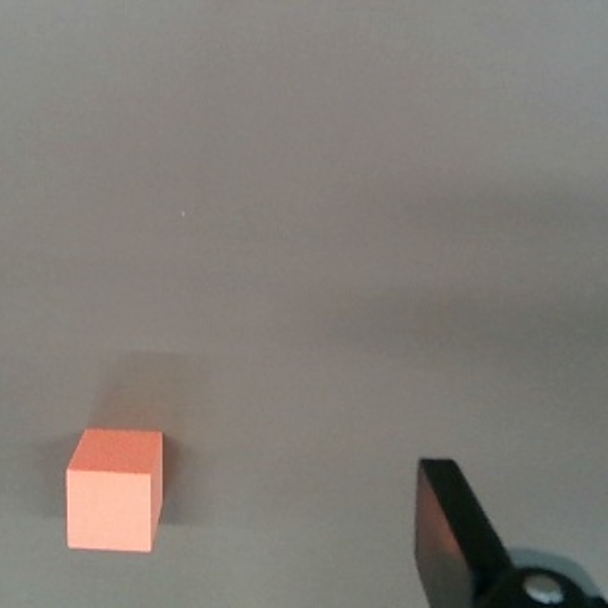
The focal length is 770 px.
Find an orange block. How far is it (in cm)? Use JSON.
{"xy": [117, 466], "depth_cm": 54.6}
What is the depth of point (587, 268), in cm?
55.4
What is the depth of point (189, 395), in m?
0.584
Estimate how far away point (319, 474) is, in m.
0.597
